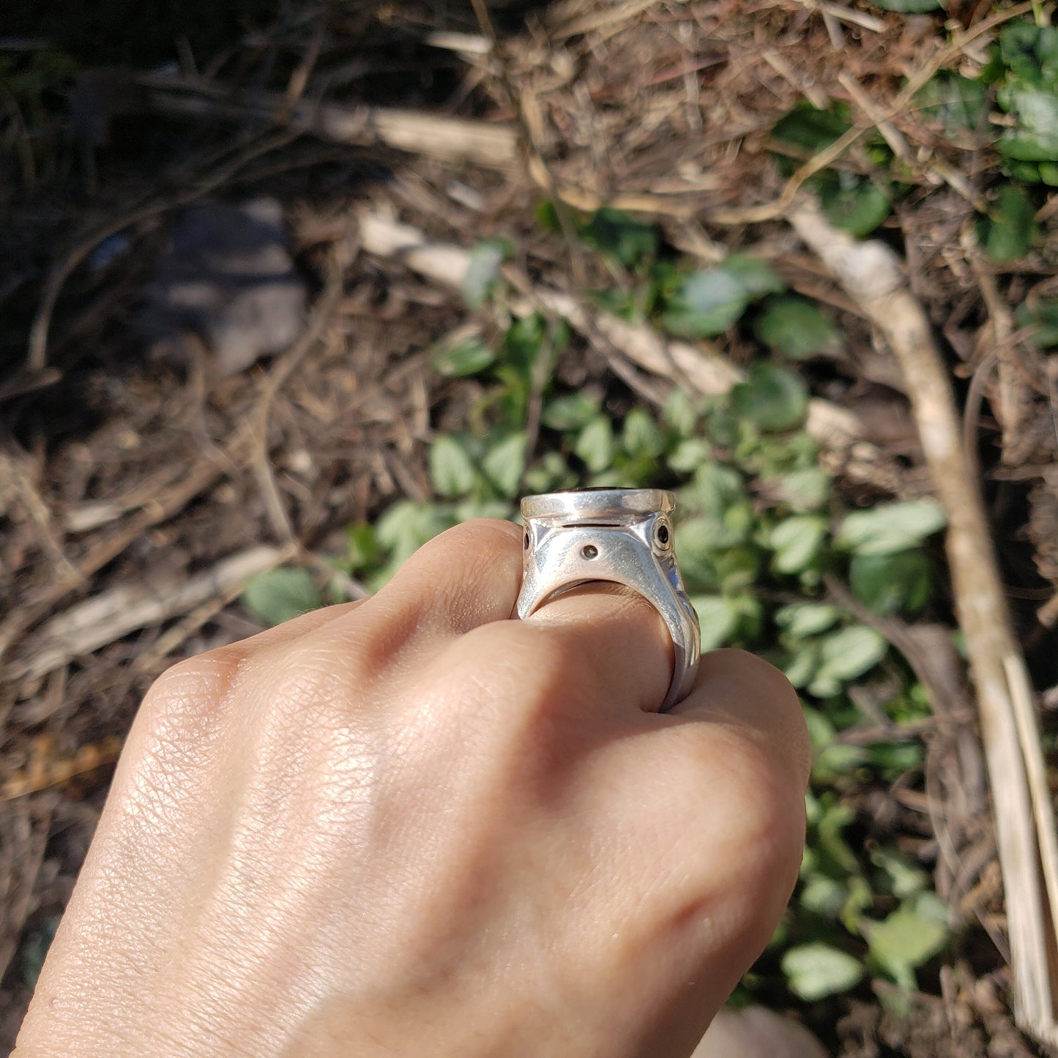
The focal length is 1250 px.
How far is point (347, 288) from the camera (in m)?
0.605
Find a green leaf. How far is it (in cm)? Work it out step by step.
Location: (889, 527)
Opposite edges: (834, 541), (944, 514)
Span in the image = sqrt((944 - 834)^2 + (541 - 514)^2) = 113 px
True span ≈ 4.3 cm
Distance = focal length * true span / span in the image = 1250 * 4.3 / 113 = 47.6 cm
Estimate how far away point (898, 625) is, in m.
0.470
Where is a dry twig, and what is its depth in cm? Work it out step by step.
Location: (627, 340)
Opposite edges: (360, 225), (889, 475)
Span in the image = sqrt((889 - 360)^2 + (475 - 225)^2) = 585 px
True span ≈ 25.4 cm
Distance = focal length * true span / span in the image = 1250 * 25.4 / 585 = 54.3 cm
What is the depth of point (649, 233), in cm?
54.4
